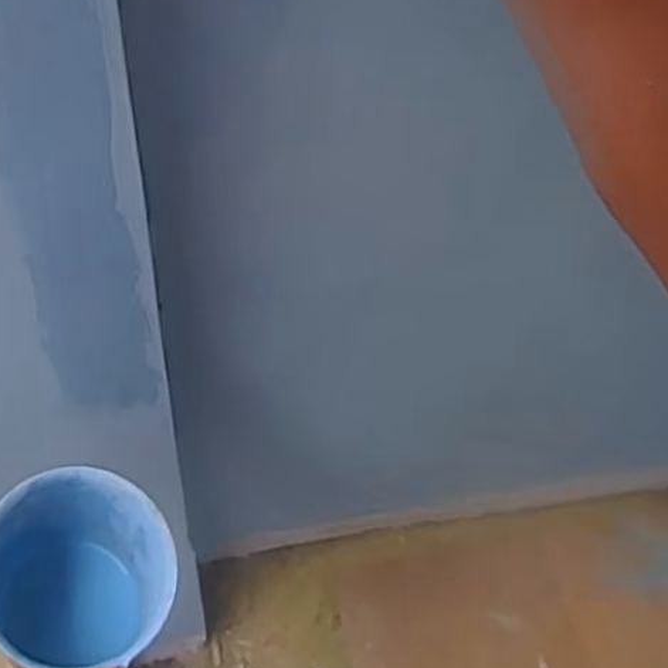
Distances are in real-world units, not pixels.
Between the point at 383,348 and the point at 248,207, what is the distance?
1.142 feet

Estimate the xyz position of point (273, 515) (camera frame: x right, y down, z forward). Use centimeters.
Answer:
(-11.4, 32.0, 158.0)

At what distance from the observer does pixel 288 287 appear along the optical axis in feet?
4.585

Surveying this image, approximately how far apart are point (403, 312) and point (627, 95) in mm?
1154

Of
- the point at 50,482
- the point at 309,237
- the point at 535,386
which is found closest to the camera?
the point at 50,482

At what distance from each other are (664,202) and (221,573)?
4.591 ft

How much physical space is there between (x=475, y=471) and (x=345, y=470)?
8.78 inches

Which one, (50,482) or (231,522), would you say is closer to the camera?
(50,482)

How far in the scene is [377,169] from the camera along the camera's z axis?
4.481ft

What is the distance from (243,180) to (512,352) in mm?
537

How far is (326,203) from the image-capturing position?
1367mm

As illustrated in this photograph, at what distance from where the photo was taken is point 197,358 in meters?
1.390

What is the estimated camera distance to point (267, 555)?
1643 mm

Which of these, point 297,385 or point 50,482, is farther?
point 297,385

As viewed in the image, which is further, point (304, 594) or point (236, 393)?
point (304, 594)

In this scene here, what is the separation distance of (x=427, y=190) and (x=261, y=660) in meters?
0.858

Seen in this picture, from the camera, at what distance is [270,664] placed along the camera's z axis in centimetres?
157.3

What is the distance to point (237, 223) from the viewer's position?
4.314 feet

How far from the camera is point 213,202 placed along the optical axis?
128.0cm

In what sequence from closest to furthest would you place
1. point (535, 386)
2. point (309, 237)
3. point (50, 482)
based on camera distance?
point (50, 482) → point (309, 237) → point (535, 386)

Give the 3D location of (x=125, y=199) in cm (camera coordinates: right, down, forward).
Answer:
(-14.7, -9.5, 59.8)

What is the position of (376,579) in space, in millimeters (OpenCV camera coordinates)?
(66, 432, 1623)

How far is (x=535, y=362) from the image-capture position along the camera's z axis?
4.972ft
